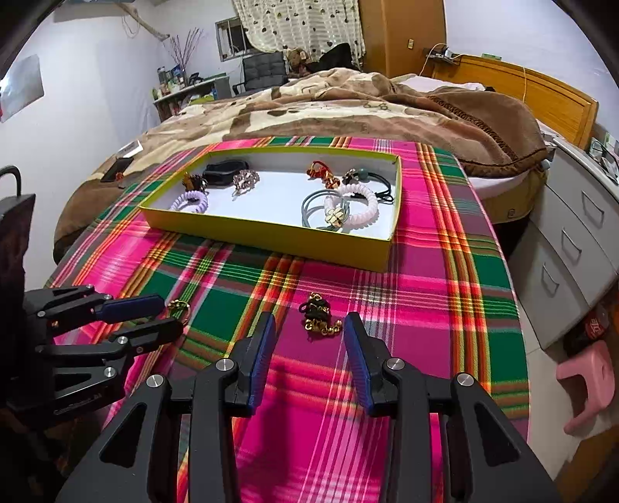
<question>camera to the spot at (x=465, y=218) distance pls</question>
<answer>Roughly 20.9 cm.</answer>
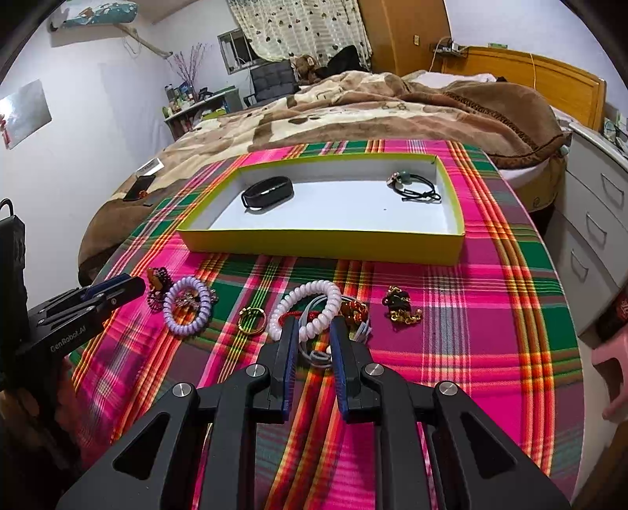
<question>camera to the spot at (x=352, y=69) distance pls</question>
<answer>Roughly 184.6 cm.</answer>
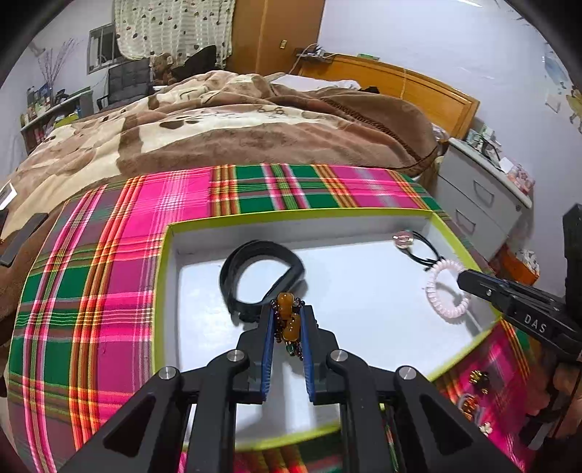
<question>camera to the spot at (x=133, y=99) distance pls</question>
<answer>Roughly 124.0 cm.</answer>
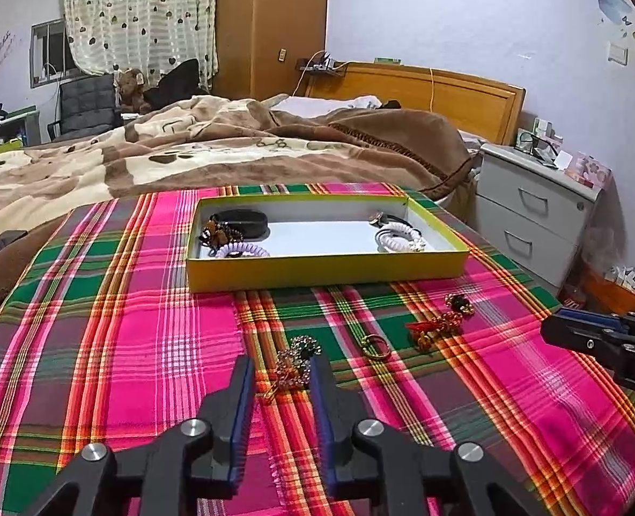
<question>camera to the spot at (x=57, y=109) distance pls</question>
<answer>Roughly 174.8 cm.</answer>
